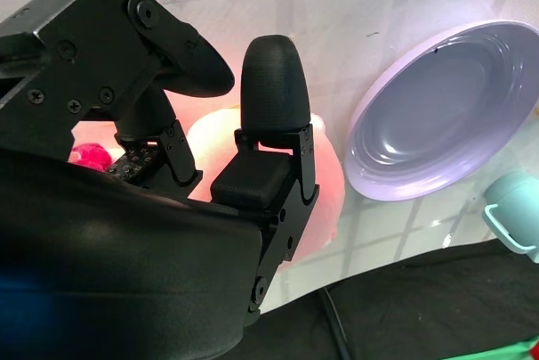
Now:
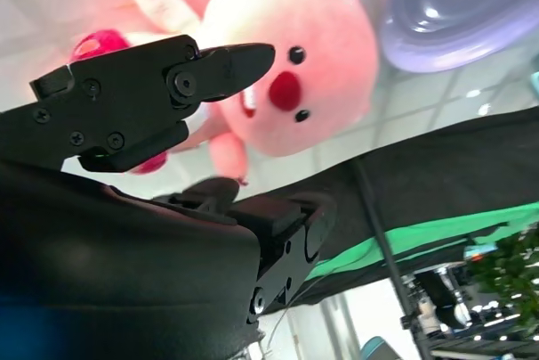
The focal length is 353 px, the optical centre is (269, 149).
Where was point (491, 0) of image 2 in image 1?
[438, 140]
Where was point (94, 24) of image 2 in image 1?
[79, 137]
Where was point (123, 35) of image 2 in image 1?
[105, 149]
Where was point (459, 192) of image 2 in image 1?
[434, 330]
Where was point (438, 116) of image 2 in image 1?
[405, 245]
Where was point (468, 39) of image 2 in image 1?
[423, 172]
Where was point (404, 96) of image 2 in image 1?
[370, 224]
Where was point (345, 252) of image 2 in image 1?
out of view
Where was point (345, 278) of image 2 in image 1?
out of view
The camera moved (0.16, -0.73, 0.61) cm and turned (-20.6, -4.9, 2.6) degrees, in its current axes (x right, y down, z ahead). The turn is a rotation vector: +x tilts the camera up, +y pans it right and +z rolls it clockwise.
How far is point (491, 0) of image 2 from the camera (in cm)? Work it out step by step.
Same point in image 1: (438, 140)
Lens distortion: small
Without the rotation = (438, 140) rotated by (20.6, 4.9, -2.6) degrees = (490, -8)
Parallax in y = -8 − 0 = -8 px, too small to triangulate
Depth ≈ 31.2 cm
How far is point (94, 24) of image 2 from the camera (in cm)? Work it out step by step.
Same point in image 1: (79, 137)
Lens distortion: small
Without the rotation = (79, 137) rotated by (20.6, 4.9, -2.6) degrees = (101, 15)
Parallax in y = 15 − 24 = -9 px, too small to triangulate
Depth ≈ 22.8 cm
